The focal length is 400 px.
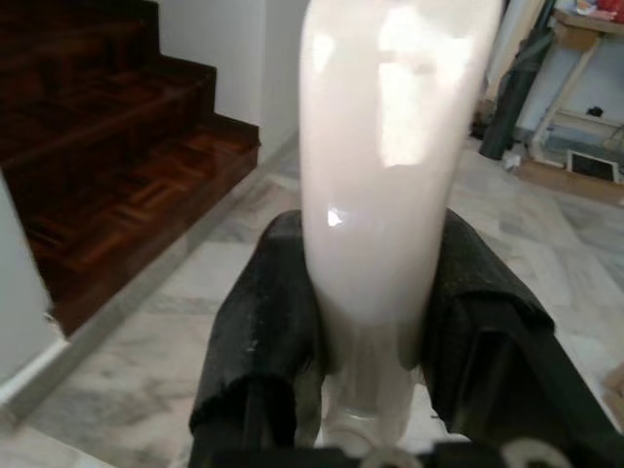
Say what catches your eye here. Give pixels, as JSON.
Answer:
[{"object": "pale dustpan handle", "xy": [389, 146]}]

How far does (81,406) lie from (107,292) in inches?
9.23

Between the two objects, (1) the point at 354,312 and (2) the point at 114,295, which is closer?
(1) the point at 354,312

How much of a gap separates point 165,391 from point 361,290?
0.916 metres

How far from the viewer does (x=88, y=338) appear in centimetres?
85.8

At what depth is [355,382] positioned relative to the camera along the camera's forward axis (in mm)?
71

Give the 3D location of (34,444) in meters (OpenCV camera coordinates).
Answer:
(-0.534, 0.415, 0.764)

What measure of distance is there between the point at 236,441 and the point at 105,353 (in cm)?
95.3

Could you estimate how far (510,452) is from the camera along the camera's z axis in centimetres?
8.7

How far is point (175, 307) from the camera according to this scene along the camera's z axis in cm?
101.2

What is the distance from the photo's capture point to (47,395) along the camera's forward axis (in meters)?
0.811

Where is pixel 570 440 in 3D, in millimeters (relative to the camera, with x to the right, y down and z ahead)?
(51, 42, 78)

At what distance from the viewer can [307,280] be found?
0.064m

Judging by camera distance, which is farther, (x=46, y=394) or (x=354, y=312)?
(x=46, y=394)

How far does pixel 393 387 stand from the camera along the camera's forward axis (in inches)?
2.89

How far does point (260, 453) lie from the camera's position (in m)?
0.088
